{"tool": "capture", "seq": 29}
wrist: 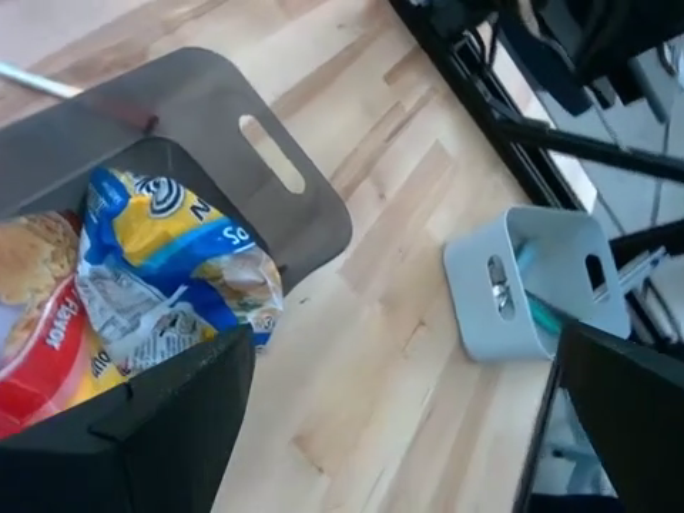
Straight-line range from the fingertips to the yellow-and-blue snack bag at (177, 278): 12 cm.
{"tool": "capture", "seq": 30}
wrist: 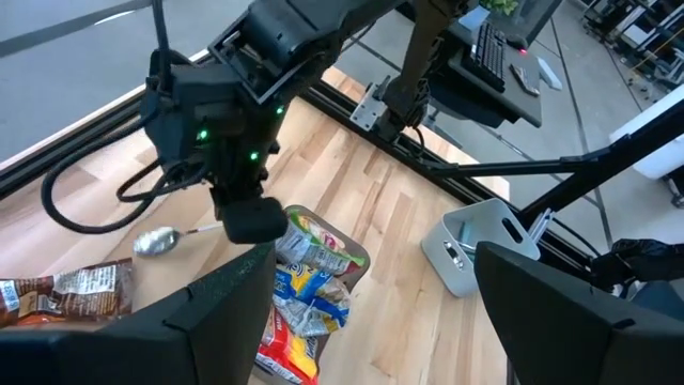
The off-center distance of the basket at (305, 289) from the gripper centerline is 5 cm to the left.
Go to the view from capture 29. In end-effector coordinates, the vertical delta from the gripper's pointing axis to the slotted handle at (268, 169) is 1 cm up.
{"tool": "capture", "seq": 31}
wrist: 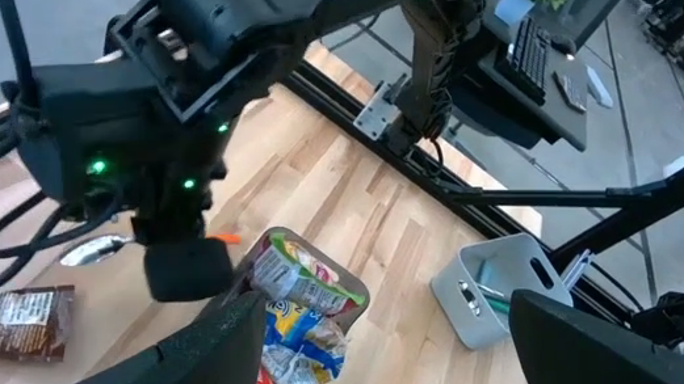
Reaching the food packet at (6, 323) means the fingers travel 30 cm to the left, 13 cm down and 21 cm forward.
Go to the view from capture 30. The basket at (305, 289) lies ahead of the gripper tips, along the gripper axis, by 22 cm.
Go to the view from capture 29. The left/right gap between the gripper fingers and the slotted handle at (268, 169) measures 7 cm to the left.
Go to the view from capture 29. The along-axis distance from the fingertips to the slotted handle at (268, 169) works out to 20 cm.
